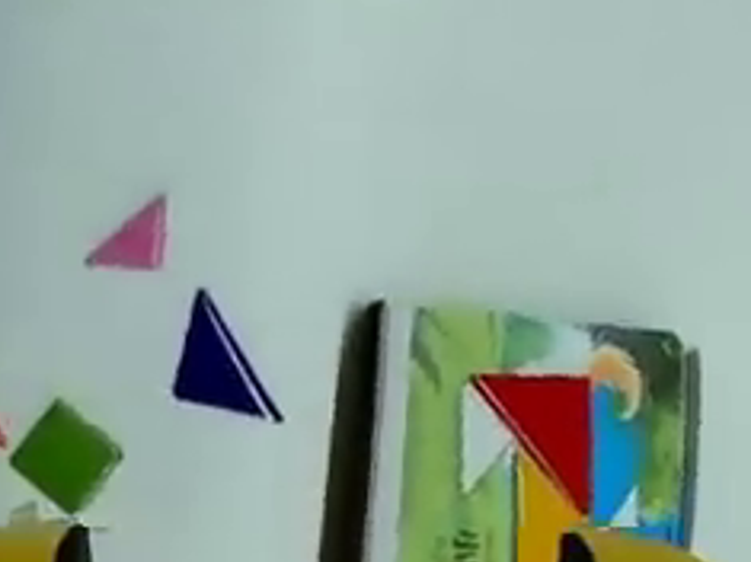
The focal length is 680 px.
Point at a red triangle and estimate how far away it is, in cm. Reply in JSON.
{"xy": [544, 410], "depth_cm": 25.9}
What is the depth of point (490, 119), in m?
0.307
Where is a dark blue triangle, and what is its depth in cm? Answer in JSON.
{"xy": [218, 378], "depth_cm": 24.4}
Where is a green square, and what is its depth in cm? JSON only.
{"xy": [62, 458], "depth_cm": 22.0}
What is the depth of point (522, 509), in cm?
24.4
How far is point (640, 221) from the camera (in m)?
0.323
